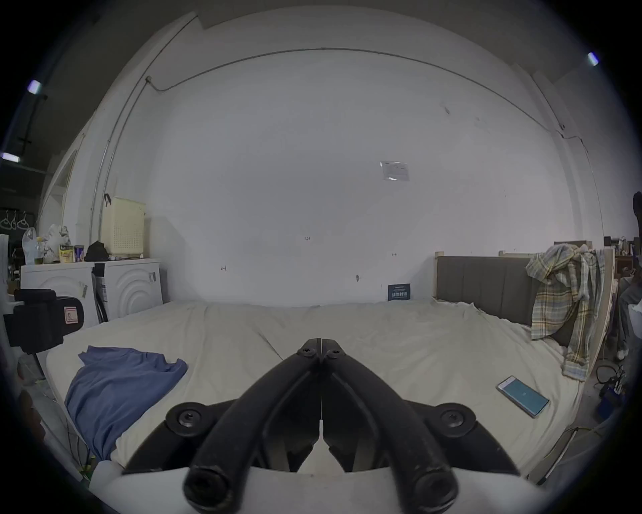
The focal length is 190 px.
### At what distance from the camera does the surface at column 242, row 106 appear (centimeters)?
130.4 cm

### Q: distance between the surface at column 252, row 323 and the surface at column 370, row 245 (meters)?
0.903 m

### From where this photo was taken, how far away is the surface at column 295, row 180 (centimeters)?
130.3 cm

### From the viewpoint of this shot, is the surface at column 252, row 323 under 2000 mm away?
yep

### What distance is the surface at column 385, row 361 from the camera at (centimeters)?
51.5 cm

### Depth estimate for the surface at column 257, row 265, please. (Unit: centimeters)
130.9 cm

